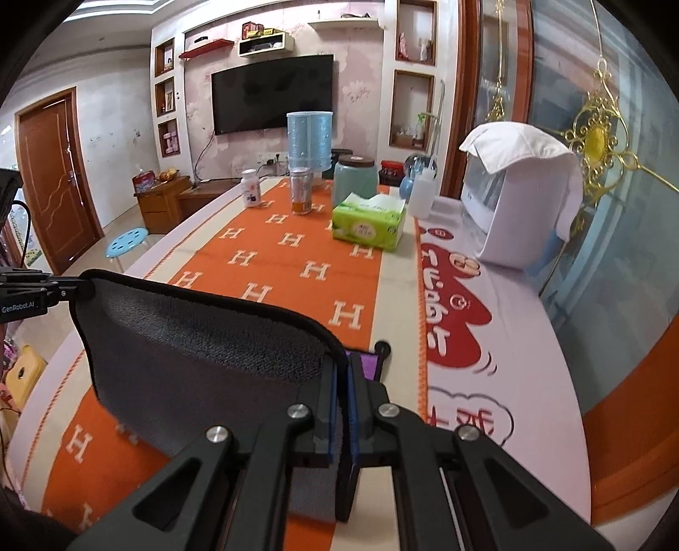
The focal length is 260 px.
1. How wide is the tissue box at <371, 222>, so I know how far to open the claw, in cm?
It's about 13.9 cm across.
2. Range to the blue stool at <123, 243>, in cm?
The camera is 109.3 cm from the blue stool at <123, 243>.
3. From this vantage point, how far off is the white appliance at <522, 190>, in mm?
Roughly 356 mm from the viewpoint.
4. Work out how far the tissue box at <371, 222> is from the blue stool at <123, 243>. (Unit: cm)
That's roughly 146.2 cm.
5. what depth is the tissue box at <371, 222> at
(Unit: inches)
Roughly 18.7 in.
